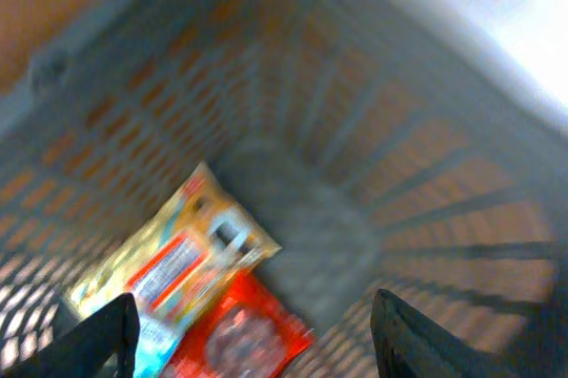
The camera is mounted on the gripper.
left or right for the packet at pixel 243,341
Left
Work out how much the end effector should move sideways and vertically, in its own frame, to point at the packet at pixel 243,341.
1.5 cm left, then 21.6 cm down
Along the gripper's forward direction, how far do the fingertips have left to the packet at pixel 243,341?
~17.0 cm
